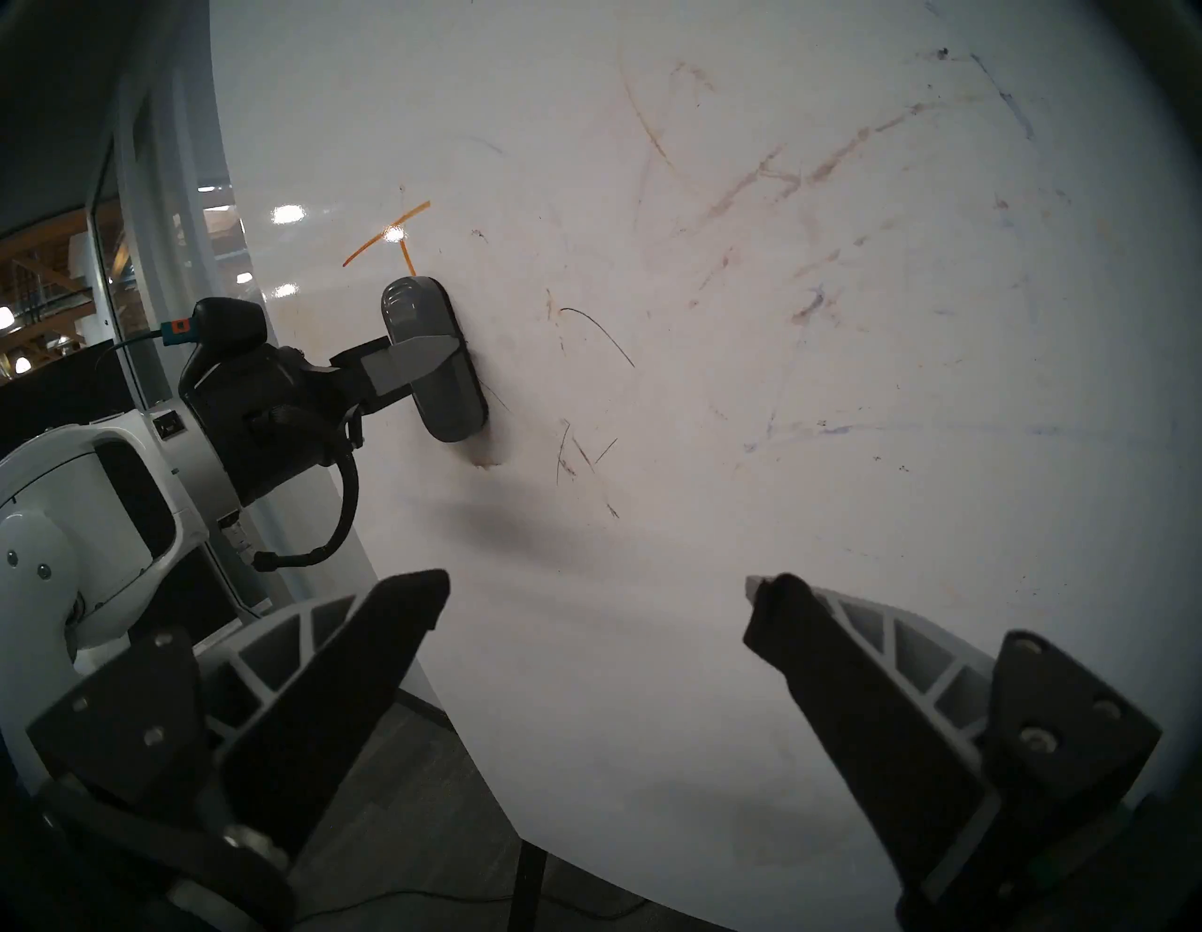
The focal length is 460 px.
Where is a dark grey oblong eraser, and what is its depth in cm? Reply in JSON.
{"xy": [415, 306], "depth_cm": 31.3}
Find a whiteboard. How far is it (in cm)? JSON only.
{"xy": [824, 289], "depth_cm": 20.7}
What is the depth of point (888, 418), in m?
0.21
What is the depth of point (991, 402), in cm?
18.6
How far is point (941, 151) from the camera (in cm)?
15.8
